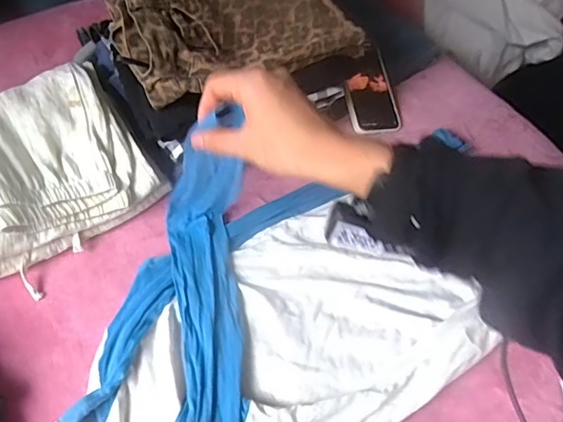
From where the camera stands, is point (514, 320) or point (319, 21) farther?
point (319, 21)

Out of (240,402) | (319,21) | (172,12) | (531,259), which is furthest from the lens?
(319,21)

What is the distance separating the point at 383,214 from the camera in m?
0.361

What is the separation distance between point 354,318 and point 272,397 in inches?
5.41

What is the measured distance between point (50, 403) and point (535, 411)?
1.716 ft

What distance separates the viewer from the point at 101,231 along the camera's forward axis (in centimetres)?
63.9

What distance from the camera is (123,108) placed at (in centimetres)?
70.1

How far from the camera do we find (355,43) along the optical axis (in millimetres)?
713

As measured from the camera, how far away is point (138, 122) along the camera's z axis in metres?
0.677

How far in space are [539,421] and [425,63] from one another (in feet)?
1.812

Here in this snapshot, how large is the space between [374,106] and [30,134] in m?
0.506

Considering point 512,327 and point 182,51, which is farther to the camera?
point 182,51

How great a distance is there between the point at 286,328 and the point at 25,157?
38.3cm

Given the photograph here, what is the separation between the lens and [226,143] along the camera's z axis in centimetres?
40.1

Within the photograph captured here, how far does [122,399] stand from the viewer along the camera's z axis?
544 mm

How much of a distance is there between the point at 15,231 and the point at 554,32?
4.214 ft

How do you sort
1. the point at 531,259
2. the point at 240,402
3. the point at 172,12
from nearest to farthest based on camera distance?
the point at 531,259
the point at 240,402
the point at 172,12

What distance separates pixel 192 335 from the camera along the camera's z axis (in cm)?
58.7

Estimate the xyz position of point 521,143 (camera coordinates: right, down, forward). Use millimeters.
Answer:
(358, -104, 837)

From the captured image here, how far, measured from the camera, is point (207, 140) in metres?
0.406

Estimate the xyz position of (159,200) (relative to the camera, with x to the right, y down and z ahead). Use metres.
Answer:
(-0.162, -0.014, 0.674)

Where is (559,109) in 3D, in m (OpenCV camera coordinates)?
(0.807, -0.302, 1.639)

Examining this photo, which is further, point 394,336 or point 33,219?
point 394,336
